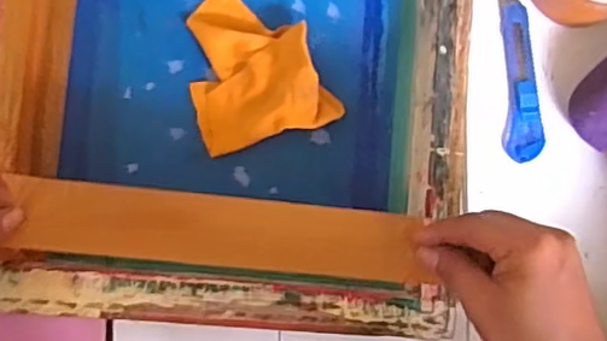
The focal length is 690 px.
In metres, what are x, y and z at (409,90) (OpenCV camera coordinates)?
(0.087, -0.066, 0.571)

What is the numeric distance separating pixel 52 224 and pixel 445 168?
0.965ft

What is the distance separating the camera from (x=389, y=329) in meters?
0.52

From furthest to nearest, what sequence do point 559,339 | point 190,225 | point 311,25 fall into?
point 311,25, point 190,225, point 559,339

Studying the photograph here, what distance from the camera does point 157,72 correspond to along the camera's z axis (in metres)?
0.54

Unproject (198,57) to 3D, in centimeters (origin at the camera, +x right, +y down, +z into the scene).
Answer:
(-8.5, -9.1, 54.5)

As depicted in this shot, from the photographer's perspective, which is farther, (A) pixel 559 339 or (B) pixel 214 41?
(B) pixel 214 41

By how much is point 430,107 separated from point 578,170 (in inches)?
5.70

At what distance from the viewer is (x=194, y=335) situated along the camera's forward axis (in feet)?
1.76

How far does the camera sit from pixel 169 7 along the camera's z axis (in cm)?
54.1

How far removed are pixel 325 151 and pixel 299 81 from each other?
0.226ft

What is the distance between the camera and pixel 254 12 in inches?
21.89

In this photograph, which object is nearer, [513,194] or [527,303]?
[527,303]

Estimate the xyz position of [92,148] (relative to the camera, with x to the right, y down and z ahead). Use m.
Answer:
(-0.167, -0.017, 0.531)

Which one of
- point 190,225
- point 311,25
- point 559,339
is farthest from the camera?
point 311,25

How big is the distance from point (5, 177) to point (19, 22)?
127mm

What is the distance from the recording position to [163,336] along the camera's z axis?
53.5 cm

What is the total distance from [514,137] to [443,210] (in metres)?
0.10

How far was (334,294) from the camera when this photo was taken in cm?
52.2

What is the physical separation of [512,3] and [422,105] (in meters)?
0.13

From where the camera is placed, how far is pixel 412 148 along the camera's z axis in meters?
0.57

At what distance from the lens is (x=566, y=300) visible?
0.43 m

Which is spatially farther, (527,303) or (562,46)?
(562,46)
